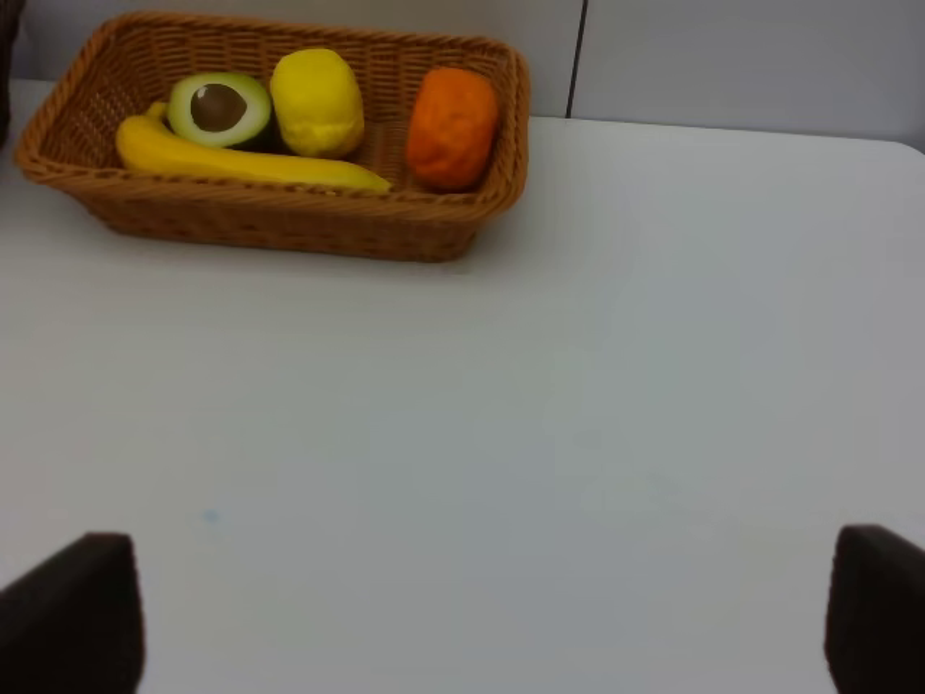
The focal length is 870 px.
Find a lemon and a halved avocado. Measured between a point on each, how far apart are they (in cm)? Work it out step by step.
Lemon: pixel (312, 86), depth ≈ 55.1 cm
Halved avocado: pixel (217, 109), depth ≈ 55.8 cm
Offset across the image ≈ 6.3 cm
Depth offset = 55.8 - 55.1 = 0.7 cm
Distance = √(offset across the image² + depth offset²) = √(6.3² + 0.7²) = 6.3 cm
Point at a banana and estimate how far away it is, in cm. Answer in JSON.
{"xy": [149, 148], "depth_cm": 54.2}
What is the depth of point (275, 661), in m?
0.38
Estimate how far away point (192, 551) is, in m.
0.41
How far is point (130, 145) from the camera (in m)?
0.55
